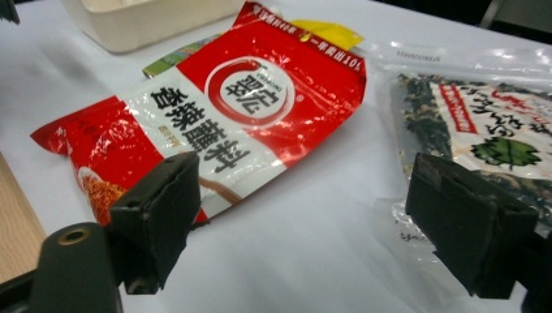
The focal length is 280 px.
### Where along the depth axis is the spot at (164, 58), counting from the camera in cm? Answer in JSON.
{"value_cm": 28.7}

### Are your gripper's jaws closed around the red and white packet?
No, the jaws are open and not gripping the packet.

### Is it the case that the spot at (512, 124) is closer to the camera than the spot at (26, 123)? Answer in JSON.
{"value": true}

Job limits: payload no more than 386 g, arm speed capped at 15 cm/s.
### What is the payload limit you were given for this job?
386 g.

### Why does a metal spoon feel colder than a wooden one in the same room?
Metal conducts heat away from your hand faster than wood does.

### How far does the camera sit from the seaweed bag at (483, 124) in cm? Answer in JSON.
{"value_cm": 19.0}

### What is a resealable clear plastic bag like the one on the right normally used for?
It is normally used to store food and keep it fresh.

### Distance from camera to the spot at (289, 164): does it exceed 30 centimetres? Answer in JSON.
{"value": false}

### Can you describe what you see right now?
Two dark gripper jaws are open above a white surface holding a red and white packet with Chinese characters, a clear bag of dark flaky food, and a pale container at the back.

